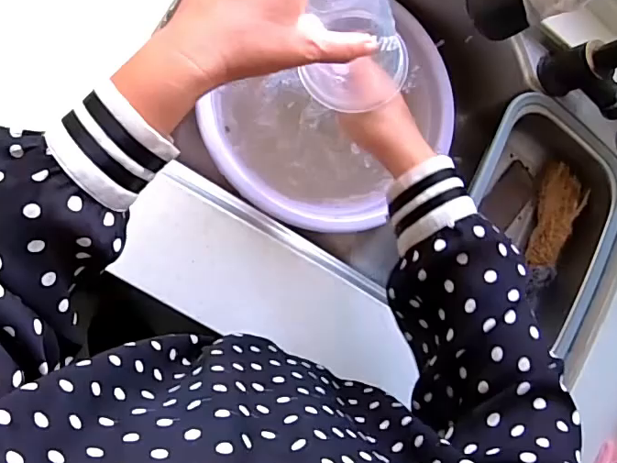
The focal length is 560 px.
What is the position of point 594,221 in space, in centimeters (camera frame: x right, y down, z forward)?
(41.0, -2.6, 72.5)

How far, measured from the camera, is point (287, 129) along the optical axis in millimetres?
691

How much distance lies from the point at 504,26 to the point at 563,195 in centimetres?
39.5

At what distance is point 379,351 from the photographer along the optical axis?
57.8cm

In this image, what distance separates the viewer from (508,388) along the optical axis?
349 mm

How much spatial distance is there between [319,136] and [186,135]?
0.582ft

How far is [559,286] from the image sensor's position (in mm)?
721

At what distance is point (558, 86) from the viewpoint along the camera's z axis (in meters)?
0.637

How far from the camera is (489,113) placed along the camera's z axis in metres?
0.772

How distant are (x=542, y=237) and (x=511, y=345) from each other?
415 millimetres

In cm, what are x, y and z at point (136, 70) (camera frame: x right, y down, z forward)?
(-8.3, -8.3, 26.8)

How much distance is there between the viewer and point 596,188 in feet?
2.391

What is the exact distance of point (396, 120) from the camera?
0.431 m

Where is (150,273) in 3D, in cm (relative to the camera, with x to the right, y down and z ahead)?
(-15.0, 4.0, 51.9)

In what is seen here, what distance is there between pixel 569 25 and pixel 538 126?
0.503 ft

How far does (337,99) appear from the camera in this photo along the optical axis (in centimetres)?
44.3
